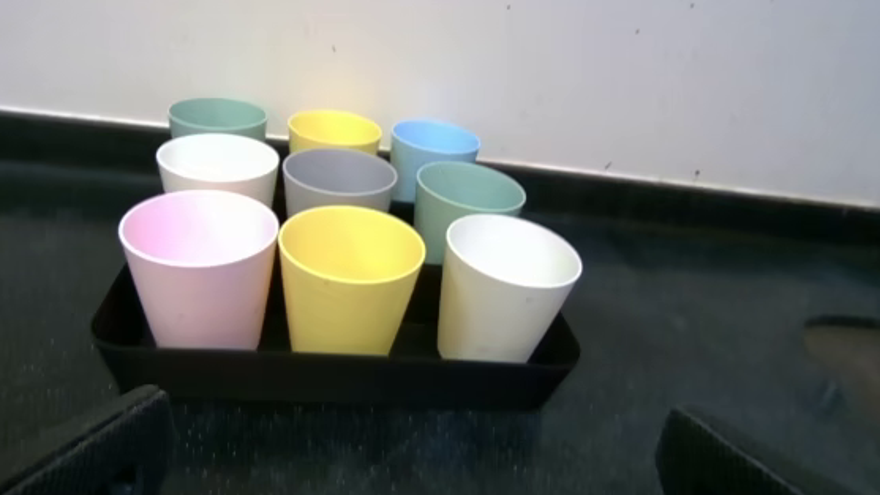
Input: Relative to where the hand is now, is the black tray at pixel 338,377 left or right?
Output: left
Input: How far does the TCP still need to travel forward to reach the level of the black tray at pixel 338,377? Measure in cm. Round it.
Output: 14 centimeters
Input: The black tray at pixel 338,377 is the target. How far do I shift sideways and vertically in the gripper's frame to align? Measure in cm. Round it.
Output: 4 centimeters to the left, 9 centimeters down
